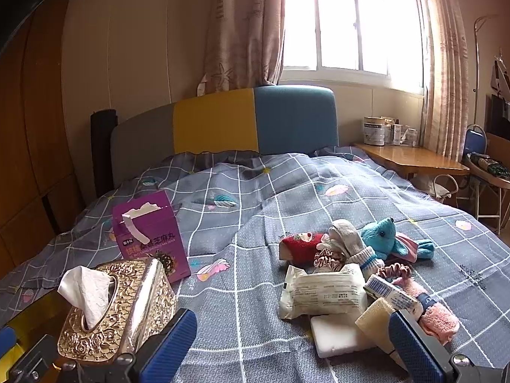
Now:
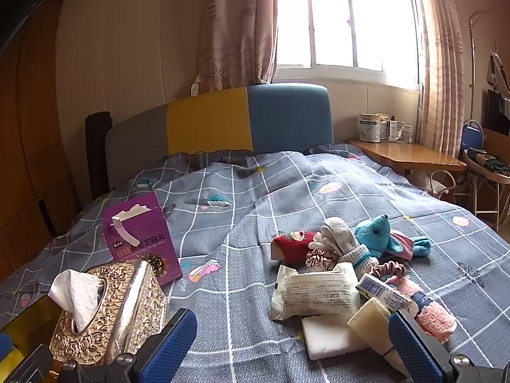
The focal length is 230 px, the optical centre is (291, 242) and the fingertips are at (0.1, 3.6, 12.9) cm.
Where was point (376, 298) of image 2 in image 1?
[383, 298]
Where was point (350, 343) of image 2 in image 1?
[358, 341]
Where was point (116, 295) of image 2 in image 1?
[127, 292]
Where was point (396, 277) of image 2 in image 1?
[402, 279]
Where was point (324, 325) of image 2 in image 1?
[332, 324]
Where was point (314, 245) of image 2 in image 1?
[322, 247]
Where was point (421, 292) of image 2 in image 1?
[425, 294]
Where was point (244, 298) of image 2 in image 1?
[253, 297]
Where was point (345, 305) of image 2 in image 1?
[353, 305]
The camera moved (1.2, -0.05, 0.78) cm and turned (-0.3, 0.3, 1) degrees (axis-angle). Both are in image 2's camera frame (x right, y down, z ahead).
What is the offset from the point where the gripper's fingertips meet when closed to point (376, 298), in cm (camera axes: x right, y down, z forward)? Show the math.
In image 1: (383, 298)
Lens distortion: small
Corrected for the turn = (383, 298) rotated by (0.3, -0.3, -1) degrees = (382, 295)
Shift in x = 382 − 376 = 6 px, too small to triangulate
Depth ≈ 24.8 cm
Right of the camera ≈ 9.8 cm
Down from the camera ≈ 6.5 cm
Offset = (right, down, depth) − fingertips = (9.8, 6.5, 24.8) − (0.1, 3.6, 12.9) = (9.7, 2.9, 11.9) cm
Between the fingers? no
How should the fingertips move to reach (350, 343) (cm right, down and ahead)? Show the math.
In image 1: (358, 341)
Lens distortion: too large to triangulate
Depth ≈ 24.2 cm
Right of the camera ≈ 6.9 cm
Down from the camera ≈ 11.7 cm
Offset = (right, down, depth) − fingertips = (6.9, 11.7, 24.2) − (0.1, 3.6, 12.9) = (6.8, 8.1, 11.3) cm
Between the fingers? no
